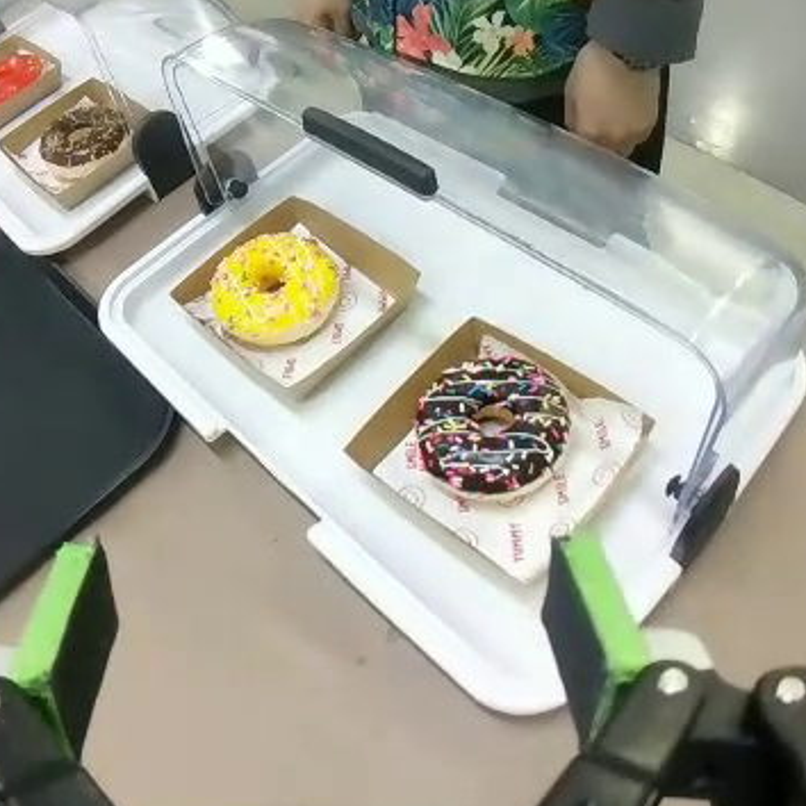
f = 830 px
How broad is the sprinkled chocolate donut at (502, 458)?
0.086 meters.
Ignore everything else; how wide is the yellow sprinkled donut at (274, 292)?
0.087 meters.
